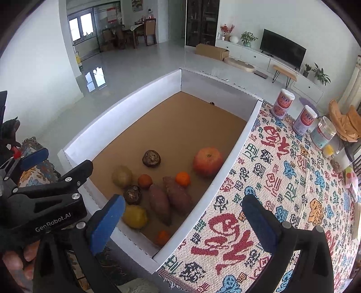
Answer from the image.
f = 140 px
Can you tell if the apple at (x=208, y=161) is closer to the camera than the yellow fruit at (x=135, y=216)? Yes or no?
no
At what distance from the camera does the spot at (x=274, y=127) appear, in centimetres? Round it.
about 43 cm
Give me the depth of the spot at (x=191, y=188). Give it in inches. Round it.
about 12 in
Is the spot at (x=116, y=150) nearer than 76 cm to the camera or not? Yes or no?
yes
